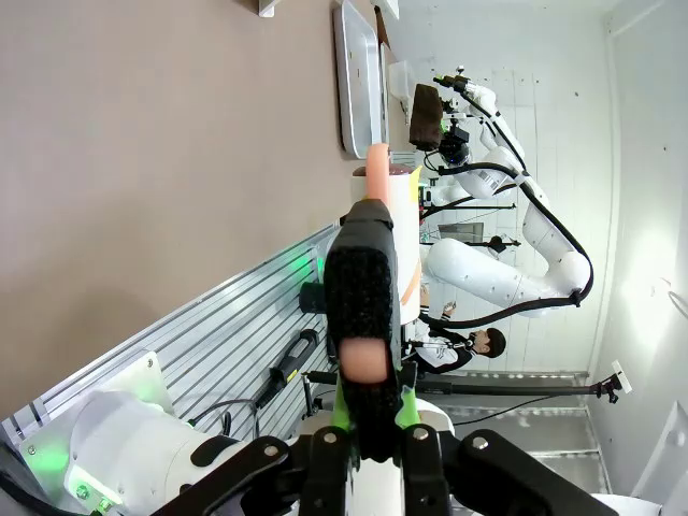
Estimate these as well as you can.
**distance from camera to the surface at 638,187?**
292.7 centimeters

**What's the camera depth reading for the surface at 304,247?**
97.3 centimeters

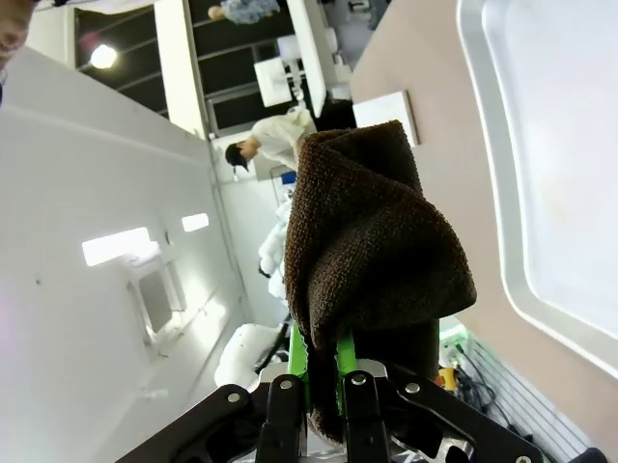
**distance from camera to the surface at 312,179?**
12.8 centimeters

**What's the camera depth reading for the surface at 272,53?**
534.7 centimeters

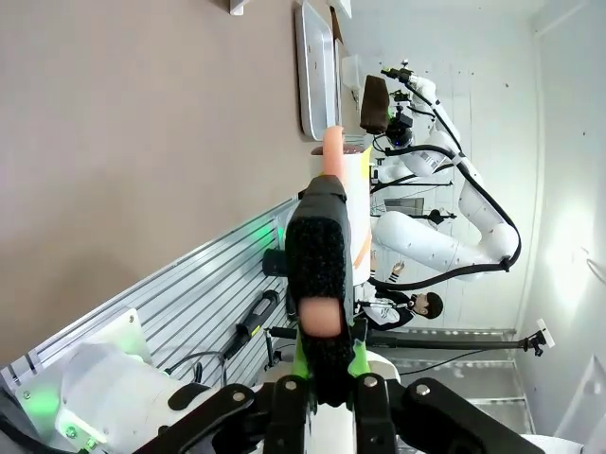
**distance from camera to the surface at 579,294?**
249.4 centimeters

**What's the camera depth reading for the surface at 535,134?**
330.8 centimeters

